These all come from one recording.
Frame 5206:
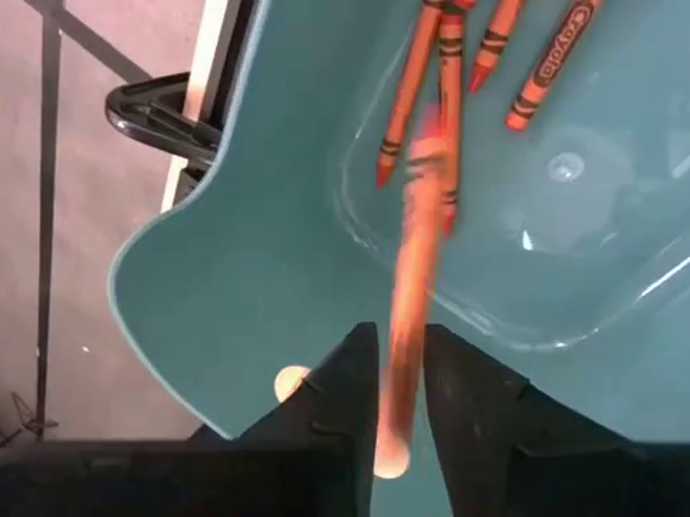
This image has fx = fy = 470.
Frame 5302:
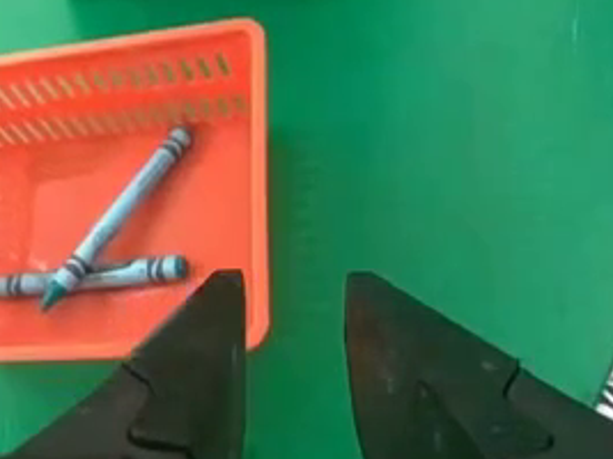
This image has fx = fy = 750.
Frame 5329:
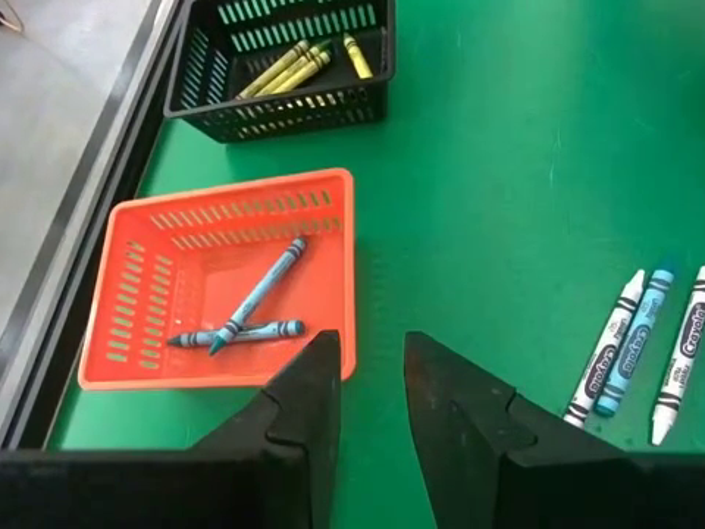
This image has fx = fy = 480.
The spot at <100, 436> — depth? Somewhere near 293 mm.
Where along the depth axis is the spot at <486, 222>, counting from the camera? 286 mm or so.
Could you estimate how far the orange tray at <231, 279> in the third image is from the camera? Depth: 310 mm.
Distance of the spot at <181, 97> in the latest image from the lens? About 324 mm from the camera.
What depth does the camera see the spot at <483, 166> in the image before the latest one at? It's about 279 mm away.
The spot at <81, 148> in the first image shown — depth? Around 1630 mm.
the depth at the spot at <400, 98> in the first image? 188 mm, roughly.
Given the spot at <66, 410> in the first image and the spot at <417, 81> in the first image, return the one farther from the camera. The spot at <66, 410> in the first image is deeper.
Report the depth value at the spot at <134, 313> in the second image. Approximately 284 mm.
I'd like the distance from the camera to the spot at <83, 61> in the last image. Estimated at 1835 mm.
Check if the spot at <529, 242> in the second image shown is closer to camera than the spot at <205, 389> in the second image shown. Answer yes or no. No.
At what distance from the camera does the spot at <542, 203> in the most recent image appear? Somewhere near 282 mm.
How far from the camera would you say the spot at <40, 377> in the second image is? 286 mm, roughly.
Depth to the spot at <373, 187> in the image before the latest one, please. The depth is 285 mm.
